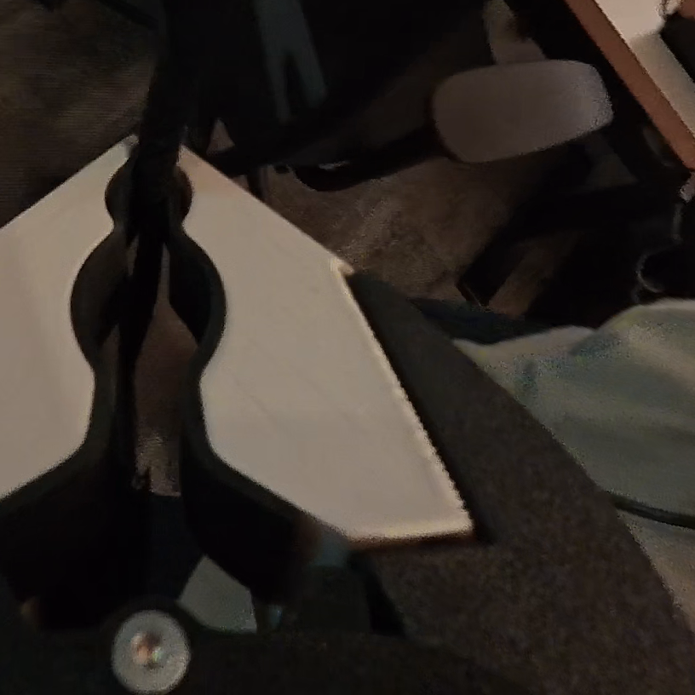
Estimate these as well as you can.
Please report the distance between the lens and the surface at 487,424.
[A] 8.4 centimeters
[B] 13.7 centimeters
[A]
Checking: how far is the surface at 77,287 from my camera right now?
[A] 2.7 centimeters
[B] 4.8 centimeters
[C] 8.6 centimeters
[C]
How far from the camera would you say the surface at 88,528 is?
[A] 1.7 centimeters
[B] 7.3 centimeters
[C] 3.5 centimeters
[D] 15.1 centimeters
[B]
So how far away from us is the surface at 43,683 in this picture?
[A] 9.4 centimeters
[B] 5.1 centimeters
[B]
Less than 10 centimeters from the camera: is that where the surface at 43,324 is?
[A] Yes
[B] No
[A]
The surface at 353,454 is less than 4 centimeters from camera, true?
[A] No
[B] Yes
[A]
